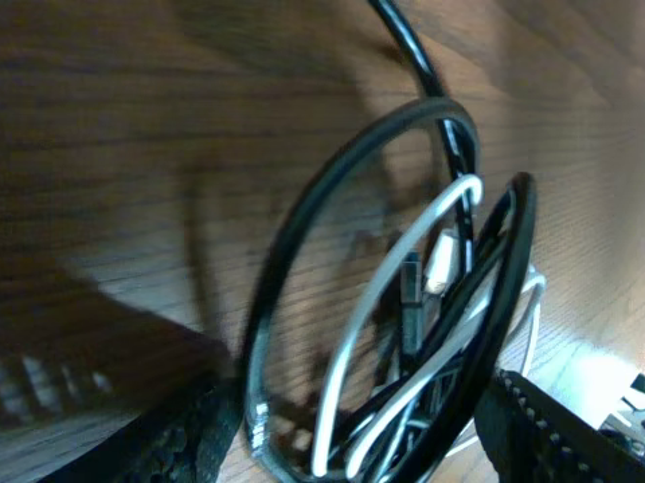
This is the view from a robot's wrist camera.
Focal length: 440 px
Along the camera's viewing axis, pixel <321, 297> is 11.2 centimetres out.
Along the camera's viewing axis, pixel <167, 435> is 7.3 centimetres out.
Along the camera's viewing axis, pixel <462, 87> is 12.1 centimetres out.
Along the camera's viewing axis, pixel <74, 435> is 8.1 centimetres out.
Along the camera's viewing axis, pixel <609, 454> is 5.8 centimetres out.
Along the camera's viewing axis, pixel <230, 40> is 7.5 centimetres out.
